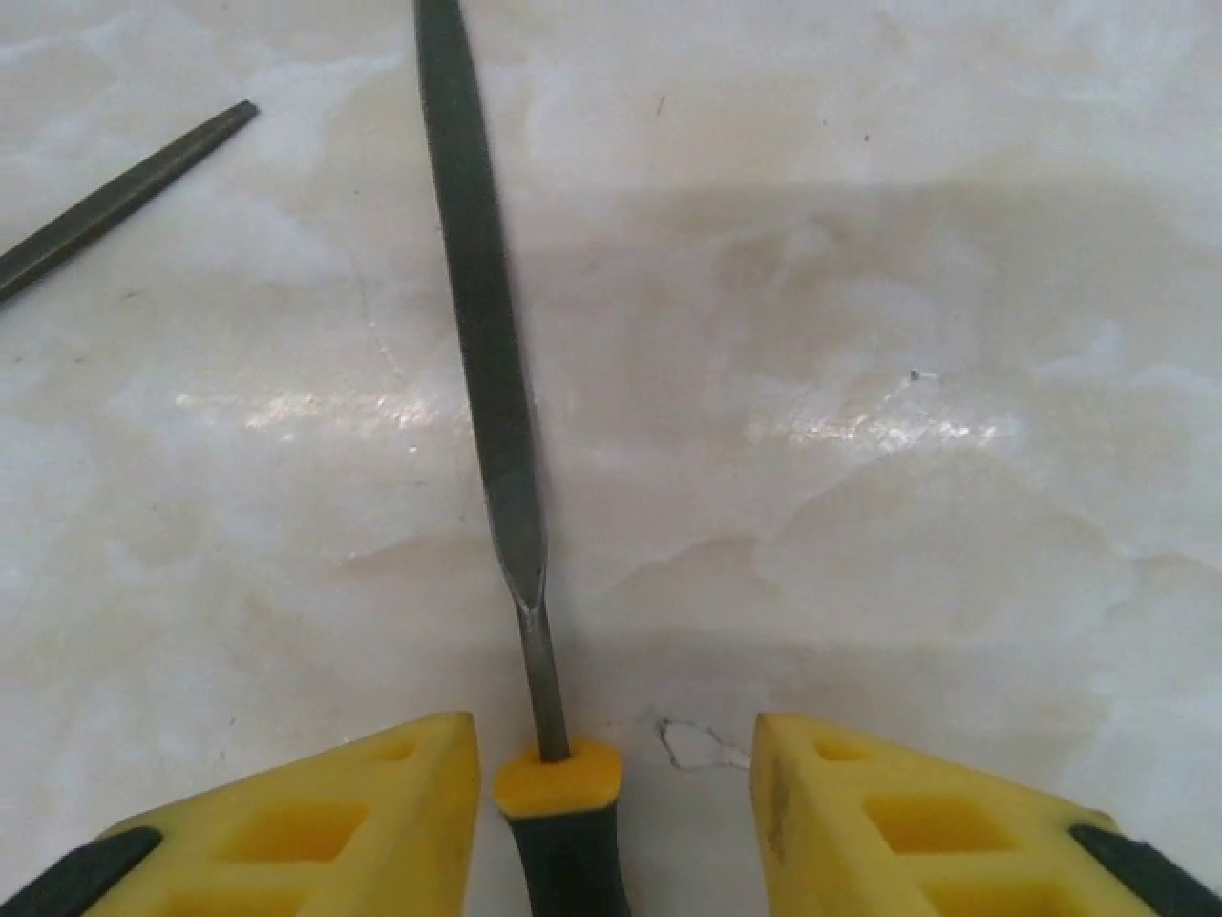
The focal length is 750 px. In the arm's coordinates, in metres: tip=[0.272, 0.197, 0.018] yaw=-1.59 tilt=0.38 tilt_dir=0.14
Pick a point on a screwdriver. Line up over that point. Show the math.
Screwdriver: pixel (558, 793)
Going straight down, the gripper lands at: (620, 712)
Error right in the image ≈ -0.008 m
Error up in the image ≈ -0.008 m
Image right, in the arm's axes = (cos(yaw), sin(yaw)) = (cos(-1.59), sin(-1.59)) = (-0.019, -1.000)
Image up, in the arm's axes = (-sin(yaw), cos(yaw)) = (1.000, -0.019)
Move = error right * image right + error up * image up = -0.008 * (-0.019, -1.000) + (-0.008) * (1.000, -0.019) = (-0.008, 0.008) m
Target = tip + move = (0.272, 0.197) + (-0.008, 0.008) = (0.264, 0.205) m
Length of the move = sqrt((-0.008)^2 + 0.008^2) = 0.011 m
Lined up before moving (within 0.02 m)? 0.011 < 0.02, so yes
